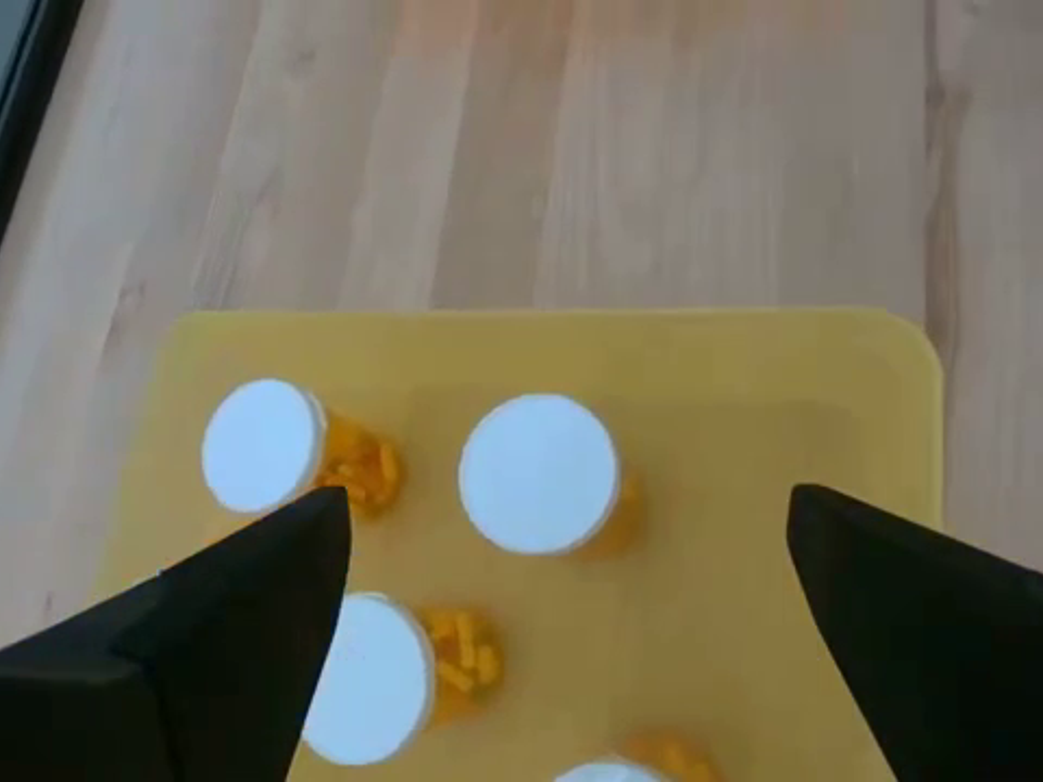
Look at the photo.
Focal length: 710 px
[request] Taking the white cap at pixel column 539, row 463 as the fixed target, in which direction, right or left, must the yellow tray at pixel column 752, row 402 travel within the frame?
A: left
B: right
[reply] A
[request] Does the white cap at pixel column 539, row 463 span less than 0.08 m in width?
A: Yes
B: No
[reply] A
